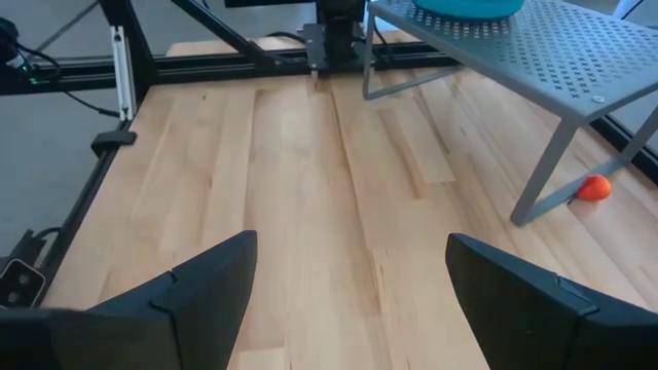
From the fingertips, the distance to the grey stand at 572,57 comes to 14.5 inches.
